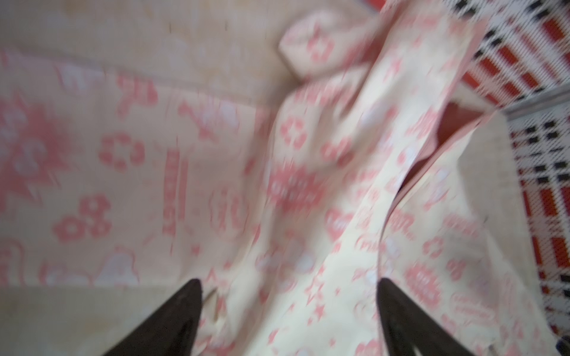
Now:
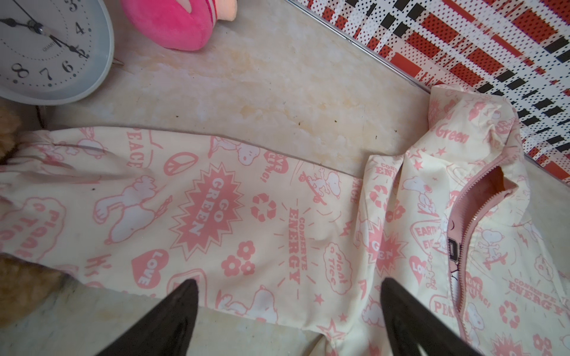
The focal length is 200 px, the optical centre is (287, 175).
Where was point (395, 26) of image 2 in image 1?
out of view
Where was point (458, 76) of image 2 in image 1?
out of view
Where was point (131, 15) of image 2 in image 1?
out of view
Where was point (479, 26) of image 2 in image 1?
out of view
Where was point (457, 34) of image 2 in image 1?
out of view
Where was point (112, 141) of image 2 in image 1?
out of view
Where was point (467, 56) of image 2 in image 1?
out of view
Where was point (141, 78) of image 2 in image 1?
out of view
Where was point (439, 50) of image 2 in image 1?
out of view
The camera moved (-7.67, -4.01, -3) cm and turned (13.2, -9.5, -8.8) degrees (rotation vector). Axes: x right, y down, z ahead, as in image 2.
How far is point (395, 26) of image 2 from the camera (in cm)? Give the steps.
In image 1: out of view, so can't triangulate
Depth by eye: about 38.6 cm
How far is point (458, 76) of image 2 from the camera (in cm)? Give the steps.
In image 1: out of view, so can't triangulate
Depth by eye: about 42.5 cm
